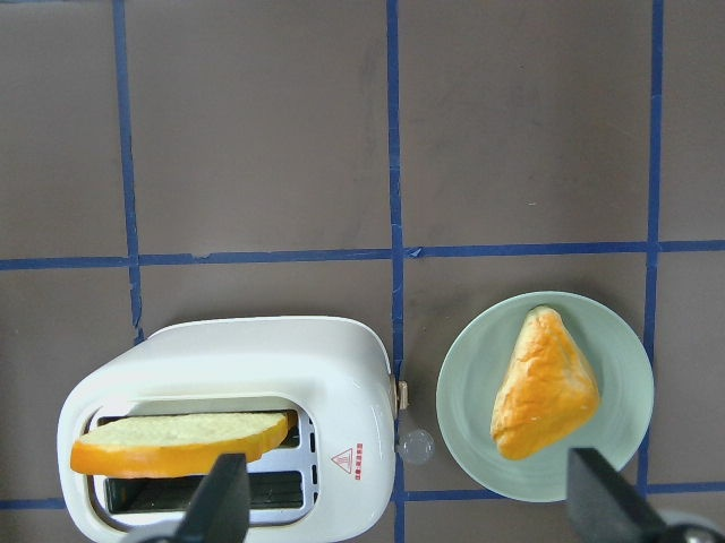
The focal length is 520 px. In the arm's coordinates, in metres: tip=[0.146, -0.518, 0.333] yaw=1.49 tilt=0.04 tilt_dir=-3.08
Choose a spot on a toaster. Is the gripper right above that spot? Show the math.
Toaster: pixel (321, 487)
Where the gripper would land: (381, 315)
Gap right in the picture ≈ -0.045 m
Gap up in the picture ≈ -0.091 m
Picture right, in the arm's axes = (cos(yaw), sin(yaw)) = (cos(1.49), sin(1.49)) = (0.081, 0.997)
Picture up, in the arm's axes = (-sin(yaw), cos(yaw)) = (-0.997, 0.081)
Move = gap right × picture right + gap up × picture up = -0.045 × (0.081, 0.997) + (-0.091) × (-0.997, 0.081) = (0.087, -0.052) m
Target = tip + move = (0.146, -0.518) + (0.087, -0.052) = (0.233, -0.570) m
Distance to move = √(0.087² + (-0.052)²) = 0.101 m
Lined up (within 0.02 m)? 0.101 ≥ 0.02, so no
